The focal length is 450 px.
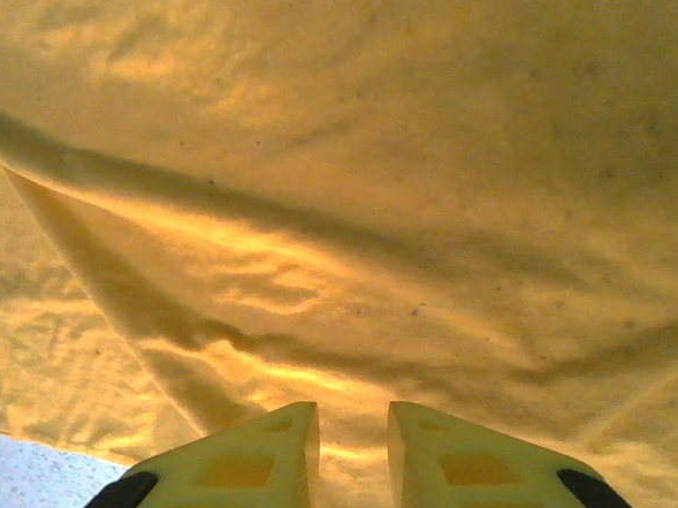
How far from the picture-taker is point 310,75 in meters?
0.161

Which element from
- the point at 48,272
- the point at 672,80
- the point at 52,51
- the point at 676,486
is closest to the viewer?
the point at 672,80

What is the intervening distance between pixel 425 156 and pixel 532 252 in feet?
0.153

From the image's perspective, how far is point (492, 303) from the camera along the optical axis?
0.496 feet

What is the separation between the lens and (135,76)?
0.196 meters

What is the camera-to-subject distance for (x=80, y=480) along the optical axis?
294 mm

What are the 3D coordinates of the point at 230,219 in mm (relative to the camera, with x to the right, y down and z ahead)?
(-45, -14, 190)

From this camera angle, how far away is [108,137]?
0.211 meters

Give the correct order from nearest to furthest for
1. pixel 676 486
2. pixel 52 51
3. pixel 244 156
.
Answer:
pixel 676 486
pixel 244 156
pixel 52 51

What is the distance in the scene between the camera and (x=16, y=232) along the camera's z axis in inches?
10.20

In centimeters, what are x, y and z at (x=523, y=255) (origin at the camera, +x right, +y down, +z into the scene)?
(5.9, 0.0, 14.3)

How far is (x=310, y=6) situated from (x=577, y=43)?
3.41 inches

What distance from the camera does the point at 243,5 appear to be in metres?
0.166

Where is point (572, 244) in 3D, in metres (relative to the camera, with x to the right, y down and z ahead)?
(0.072, -0.003, 0.136)

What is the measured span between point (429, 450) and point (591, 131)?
10.5 cm

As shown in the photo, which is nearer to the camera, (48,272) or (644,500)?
(644,500)

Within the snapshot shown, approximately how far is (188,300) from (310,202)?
8.3cm

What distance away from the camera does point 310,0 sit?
0.507ft

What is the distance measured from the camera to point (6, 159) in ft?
0.812

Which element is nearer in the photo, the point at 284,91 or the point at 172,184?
the point at 284,91

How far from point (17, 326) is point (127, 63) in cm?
18.9

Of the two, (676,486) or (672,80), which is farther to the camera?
(676,486)

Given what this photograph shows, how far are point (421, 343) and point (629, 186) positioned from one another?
0.084 m
